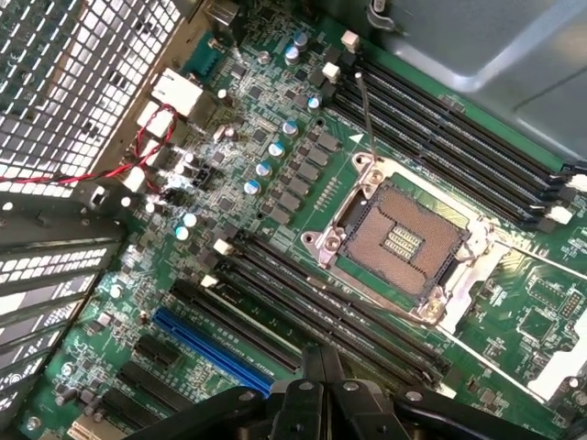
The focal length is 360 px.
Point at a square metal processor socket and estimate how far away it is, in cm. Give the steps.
Location: (404, 243)
Endpoints: (362, 215), (445, 269)
Size in pixels = √((445 - 362)² + (269 - 215)²) = 99 px
True size ≈ 5.8 cm
Distance = focal length × true size / size in pixels = 360 × 5.8 / 99 = 21.1 cm
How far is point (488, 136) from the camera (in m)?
0.207
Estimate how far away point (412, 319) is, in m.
0.203
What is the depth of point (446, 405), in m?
0.095
